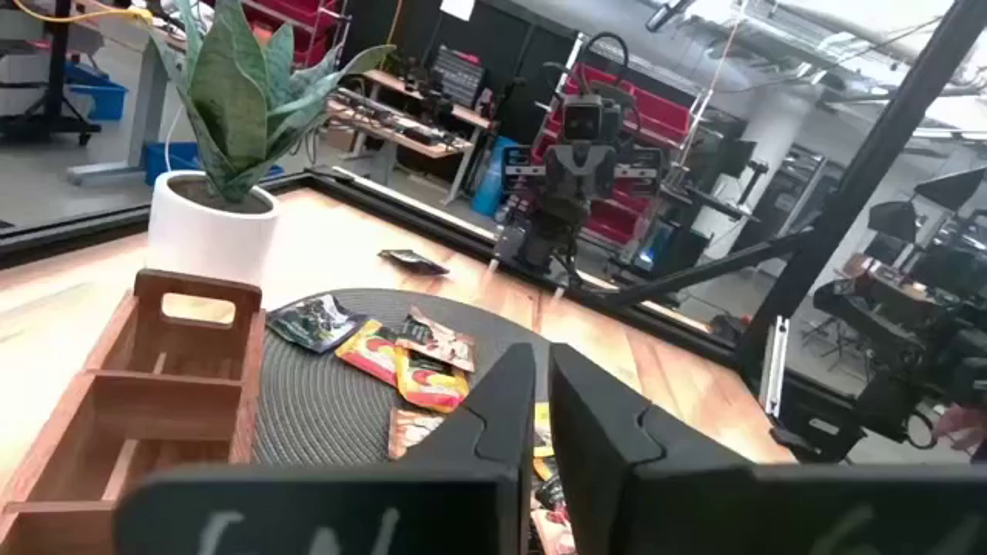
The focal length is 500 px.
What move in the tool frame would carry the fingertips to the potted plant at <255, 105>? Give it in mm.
left by 180 millimeters; up by 53 millimeters; forward by 270 millimeters
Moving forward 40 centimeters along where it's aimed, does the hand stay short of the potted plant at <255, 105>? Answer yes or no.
no
